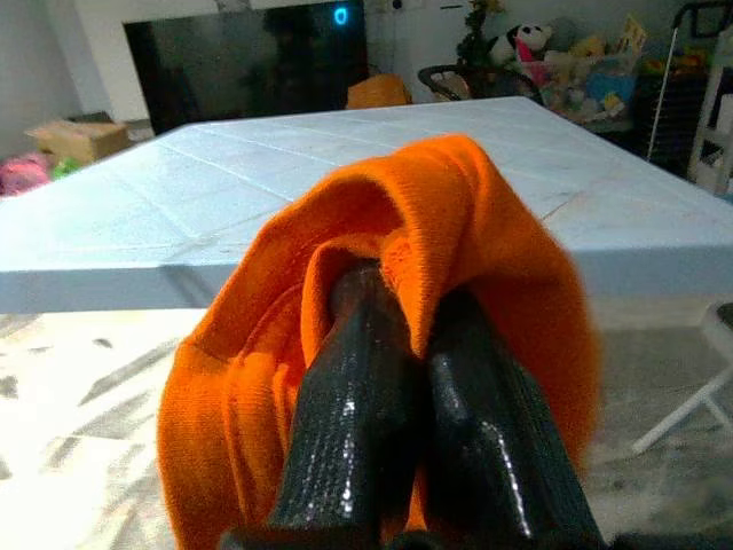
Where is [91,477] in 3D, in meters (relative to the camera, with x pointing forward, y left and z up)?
(1.096, 0.642, -0.486)

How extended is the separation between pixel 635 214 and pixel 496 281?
1.120 feet

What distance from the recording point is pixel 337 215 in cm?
10.0

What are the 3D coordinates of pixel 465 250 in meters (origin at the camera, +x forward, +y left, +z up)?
(0.078, -0.017, 0.003)

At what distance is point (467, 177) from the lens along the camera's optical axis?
0.265ft

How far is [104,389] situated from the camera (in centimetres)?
136.8

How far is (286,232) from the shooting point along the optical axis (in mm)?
106

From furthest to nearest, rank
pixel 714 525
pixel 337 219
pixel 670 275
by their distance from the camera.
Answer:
pixel 714 525 > pixel 670 275 > pixel 337 219

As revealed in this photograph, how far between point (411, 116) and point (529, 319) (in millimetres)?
856

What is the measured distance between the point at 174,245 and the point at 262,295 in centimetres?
29.7

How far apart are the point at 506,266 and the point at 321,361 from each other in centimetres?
4.0

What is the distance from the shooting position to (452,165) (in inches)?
3.24

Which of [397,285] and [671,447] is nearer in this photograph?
[397,285]

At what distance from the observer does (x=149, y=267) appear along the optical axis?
355mm

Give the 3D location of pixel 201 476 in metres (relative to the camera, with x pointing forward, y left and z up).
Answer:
(0.097, 0.034, -0.043)

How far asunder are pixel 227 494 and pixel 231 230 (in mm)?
329

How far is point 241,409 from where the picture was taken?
0.100 m

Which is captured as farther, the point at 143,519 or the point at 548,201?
the point at 143,519

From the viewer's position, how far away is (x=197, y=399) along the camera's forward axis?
0.342 feet

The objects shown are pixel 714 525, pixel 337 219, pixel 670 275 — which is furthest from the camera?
pixel 714 525

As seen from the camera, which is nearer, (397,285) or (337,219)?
(397,285)

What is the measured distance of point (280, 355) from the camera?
0.111 m
